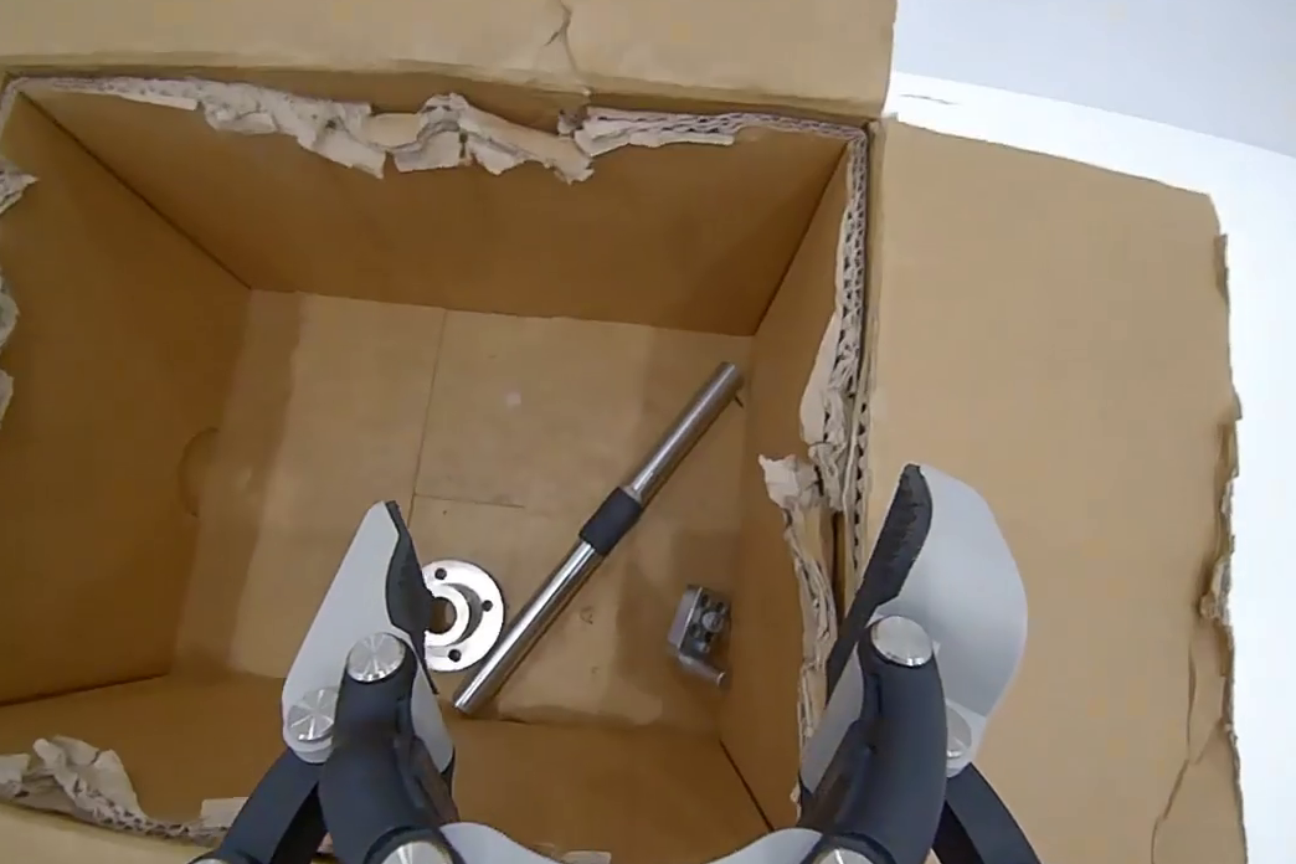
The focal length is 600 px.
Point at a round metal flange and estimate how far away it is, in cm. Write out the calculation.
Position in the image: (459, 613)
Edges: (463, 560), (466, 669)
Apparent span = √((466 − 463)² + (669 − 560)²) = 109 px
True span ≈ 5.5 cm
Distance from the camera = focal length × true span ÷ apparent span = 600 × 5.5 ÷ 109 = 30.3 cm
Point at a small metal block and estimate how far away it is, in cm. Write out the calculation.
Position in the image: (702, 627)
Edges: (695, 674), (702, 587)
Apparent span = √((702 − 695)² + (674 − 587)²) = 87 px
True span ≈ 4.5 cm
Distance from the camera = focal length × true span ÷ apparent span = 600 × 4.5 ÷ 87 = 31.0 cm
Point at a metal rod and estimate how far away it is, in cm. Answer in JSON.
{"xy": [628, 504], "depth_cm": 30.7}
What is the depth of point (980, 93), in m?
0.37
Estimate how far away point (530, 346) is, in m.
0.34
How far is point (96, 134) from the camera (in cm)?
21.4
